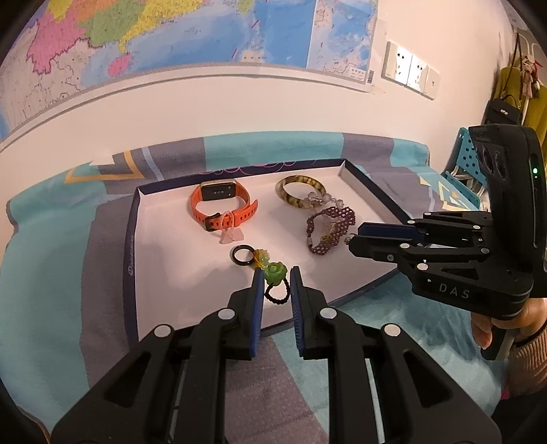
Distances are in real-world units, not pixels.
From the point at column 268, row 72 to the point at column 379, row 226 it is 0.26 m.
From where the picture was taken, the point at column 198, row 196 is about 0.23 m away.
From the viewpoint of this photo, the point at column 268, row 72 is 0.26 m away.
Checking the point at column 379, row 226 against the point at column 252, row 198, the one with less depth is the point at column 379, row 226.
